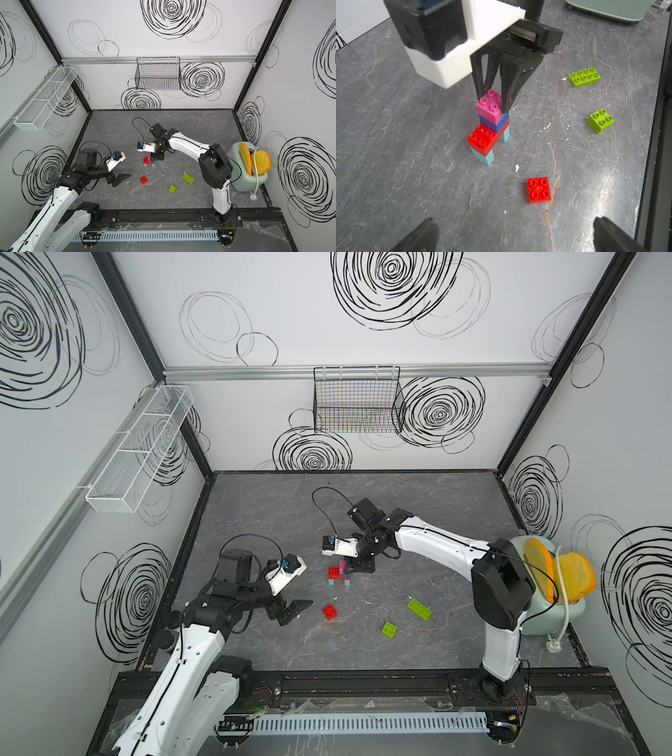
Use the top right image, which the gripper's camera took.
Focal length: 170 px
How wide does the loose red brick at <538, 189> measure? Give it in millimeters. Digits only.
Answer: 33
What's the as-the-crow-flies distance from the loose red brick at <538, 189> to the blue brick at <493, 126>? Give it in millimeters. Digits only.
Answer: 109
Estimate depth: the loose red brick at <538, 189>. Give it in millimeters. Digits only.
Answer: 243
